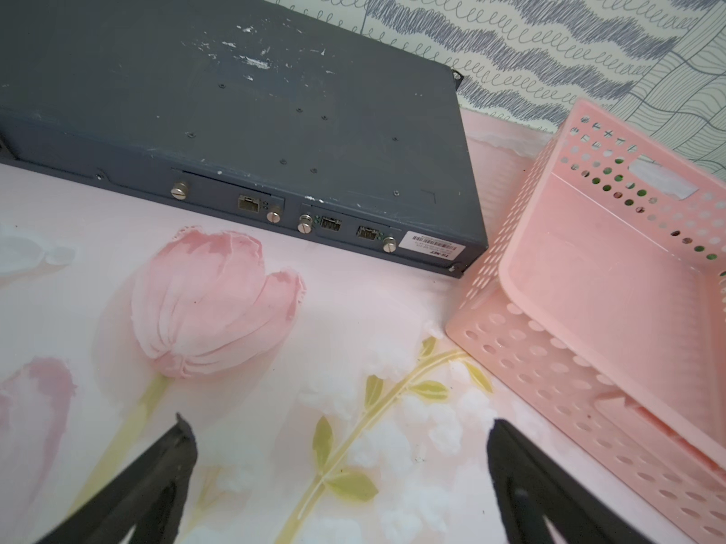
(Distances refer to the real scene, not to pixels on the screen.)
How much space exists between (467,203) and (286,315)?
17.6 centimetres

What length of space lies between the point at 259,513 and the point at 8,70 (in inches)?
12.94

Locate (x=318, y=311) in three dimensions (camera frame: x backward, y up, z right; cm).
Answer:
(-22.9, -2.7, -3.5)

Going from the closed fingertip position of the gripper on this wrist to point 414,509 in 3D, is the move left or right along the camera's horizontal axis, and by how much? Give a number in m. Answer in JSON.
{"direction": "right", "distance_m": 0.036}

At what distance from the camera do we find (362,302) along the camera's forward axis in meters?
0.243

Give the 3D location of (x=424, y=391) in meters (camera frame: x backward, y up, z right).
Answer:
(-0.221, -0.079, 0.043)

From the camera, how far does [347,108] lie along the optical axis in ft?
0.965

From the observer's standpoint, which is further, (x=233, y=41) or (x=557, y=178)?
(x=557, y=178)

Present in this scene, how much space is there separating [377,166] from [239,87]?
0.143 meters

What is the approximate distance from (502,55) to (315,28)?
0.258 meters

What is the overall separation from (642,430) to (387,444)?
13.7 cm

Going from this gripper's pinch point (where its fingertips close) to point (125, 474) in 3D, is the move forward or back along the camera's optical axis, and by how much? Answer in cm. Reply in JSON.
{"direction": "back", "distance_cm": 2.7}

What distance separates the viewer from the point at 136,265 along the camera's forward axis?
20.5cm

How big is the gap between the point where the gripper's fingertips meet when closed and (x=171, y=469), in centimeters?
4.8

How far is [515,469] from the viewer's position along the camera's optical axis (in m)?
0.085

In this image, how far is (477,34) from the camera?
408 millimetres

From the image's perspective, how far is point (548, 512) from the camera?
7.4cm

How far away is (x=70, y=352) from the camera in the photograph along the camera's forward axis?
169 mm

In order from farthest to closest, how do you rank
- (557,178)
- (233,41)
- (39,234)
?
(557,178) > (233,41) > (39,234)

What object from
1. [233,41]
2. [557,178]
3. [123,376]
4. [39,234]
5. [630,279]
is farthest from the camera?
[557,178]

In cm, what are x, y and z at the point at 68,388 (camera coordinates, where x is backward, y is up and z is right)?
(-16.1, -6.1, -16.6)

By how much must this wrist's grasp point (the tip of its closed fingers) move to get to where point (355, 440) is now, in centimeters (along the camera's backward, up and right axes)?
(-9.6, -5.0, 0.1)

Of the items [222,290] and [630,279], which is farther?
[630,279]

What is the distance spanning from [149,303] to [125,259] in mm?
39

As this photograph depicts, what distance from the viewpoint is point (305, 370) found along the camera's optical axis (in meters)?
0.204

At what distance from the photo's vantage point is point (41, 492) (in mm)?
139

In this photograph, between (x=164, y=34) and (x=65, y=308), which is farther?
(x=164, y=34)
